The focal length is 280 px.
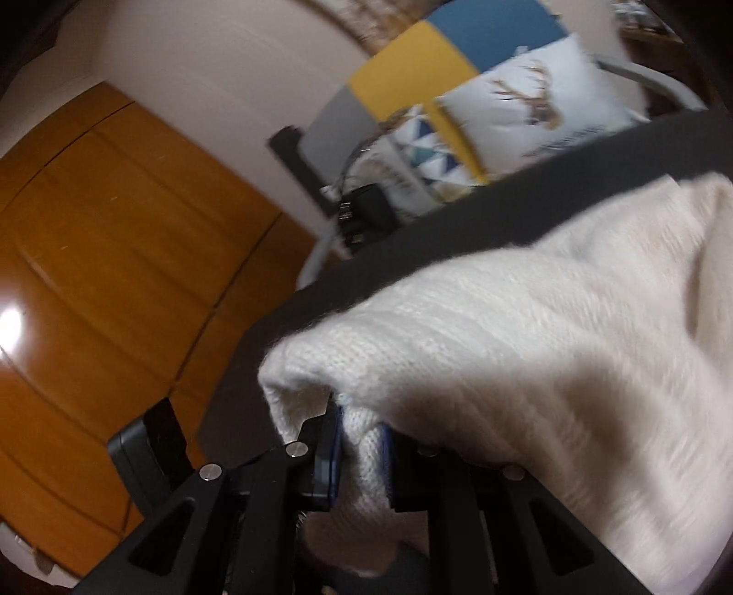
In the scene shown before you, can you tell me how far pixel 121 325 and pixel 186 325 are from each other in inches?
12.03

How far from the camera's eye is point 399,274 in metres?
0.421

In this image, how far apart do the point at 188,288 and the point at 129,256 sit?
336 mm

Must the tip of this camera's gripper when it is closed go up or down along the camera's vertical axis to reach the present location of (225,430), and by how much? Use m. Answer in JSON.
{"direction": "down", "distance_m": 0.258}

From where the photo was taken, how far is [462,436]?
0.077m

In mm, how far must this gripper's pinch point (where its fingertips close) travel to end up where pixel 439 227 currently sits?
354

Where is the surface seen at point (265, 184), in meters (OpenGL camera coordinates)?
(-0.542, 0.768, -1.400)

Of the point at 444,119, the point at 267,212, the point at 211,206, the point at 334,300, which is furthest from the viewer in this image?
the point at 267,212

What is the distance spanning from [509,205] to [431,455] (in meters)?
0.347

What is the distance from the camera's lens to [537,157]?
1.745 ft

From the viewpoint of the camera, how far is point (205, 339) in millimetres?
1084

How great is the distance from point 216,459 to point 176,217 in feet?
3.653

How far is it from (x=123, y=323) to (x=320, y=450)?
122.5 centimetres

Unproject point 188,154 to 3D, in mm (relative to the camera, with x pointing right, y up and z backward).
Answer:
(-965, 928, -1166)

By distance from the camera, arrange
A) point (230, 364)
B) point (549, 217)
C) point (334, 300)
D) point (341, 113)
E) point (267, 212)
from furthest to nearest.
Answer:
point (267, 212) > point (230, 364) > point (341, 113) > point (334, 300) > point (549, 217)

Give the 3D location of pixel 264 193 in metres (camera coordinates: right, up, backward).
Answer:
(-0.561, 0.732, -1.454)

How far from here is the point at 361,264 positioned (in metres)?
0.553

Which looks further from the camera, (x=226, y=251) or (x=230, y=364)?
(x=226, y=251)

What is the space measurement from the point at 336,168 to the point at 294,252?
2.105ft

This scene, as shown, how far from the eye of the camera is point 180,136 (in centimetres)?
113.4

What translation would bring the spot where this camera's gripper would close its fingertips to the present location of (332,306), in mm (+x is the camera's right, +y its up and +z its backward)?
(-56, 62, -415)

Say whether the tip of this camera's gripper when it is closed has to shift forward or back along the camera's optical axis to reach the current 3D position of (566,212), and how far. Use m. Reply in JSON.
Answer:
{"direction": "forward", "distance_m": 0.098}

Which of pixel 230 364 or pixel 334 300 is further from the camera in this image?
pixel 230 364

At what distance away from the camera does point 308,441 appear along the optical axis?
8.3cm

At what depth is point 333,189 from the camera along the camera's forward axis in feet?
3.139

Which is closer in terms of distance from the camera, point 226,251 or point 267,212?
point 226,251

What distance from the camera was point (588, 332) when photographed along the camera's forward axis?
0.281 ft
